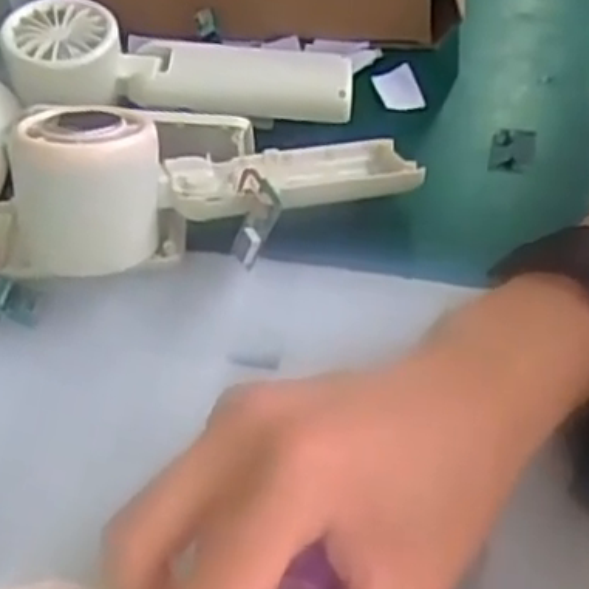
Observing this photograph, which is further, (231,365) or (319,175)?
(319,175)

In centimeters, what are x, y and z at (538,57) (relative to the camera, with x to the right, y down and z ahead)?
(12.4, -12.0, 49.2)

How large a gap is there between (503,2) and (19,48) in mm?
257

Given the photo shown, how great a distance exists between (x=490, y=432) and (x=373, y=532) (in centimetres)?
4.6

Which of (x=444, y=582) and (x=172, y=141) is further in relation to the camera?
(x=172, y=141)

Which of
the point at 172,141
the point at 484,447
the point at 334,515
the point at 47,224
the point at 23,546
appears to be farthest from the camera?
the point at 172,141

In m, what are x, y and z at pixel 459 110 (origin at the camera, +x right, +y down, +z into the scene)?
(0.081, -0.090, 0.476)

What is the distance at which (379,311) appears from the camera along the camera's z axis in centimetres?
39.8

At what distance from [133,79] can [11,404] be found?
6.60 inches

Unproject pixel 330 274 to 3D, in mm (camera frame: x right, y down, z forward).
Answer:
(15, -9, 407)

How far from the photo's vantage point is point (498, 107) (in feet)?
1.554

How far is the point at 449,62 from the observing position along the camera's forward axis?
497 mm

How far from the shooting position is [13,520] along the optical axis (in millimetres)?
356

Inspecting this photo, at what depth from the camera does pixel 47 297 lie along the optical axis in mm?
400

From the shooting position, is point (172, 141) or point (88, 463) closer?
point (88, 463)

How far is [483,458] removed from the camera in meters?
0.268

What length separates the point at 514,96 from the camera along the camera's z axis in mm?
481

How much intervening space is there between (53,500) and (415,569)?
155 millimetres

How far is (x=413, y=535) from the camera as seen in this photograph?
0.839 feet

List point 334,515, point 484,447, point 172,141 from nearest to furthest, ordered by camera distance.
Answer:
point 334,515, point 484,447, point 172,141

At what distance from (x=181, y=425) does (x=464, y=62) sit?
0.801 feet

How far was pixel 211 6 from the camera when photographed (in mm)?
499

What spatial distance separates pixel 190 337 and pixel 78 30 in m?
0.161
